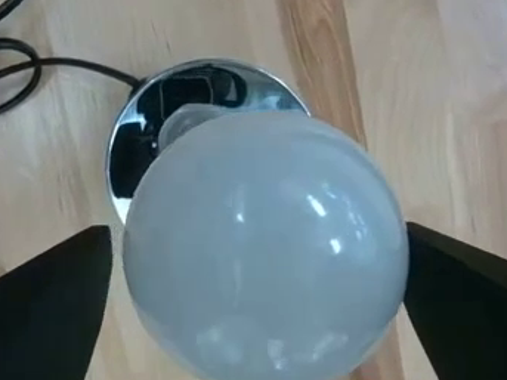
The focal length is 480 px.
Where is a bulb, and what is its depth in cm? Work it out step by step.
Location: (265, 256)
Edges: (124, 252), (407, 252)
Size in the image = 407 − 124 = 283 px
Actual size ≈ 5.4 cm
Distance from the camera = focal length × actual size ÷ size in the image = 480 × 5.4 ÷ 283 = 9.2 cm
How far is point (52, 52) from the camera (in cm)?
22.2
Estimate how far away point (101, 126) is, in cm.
22.7
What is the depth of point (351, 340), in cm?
8.6
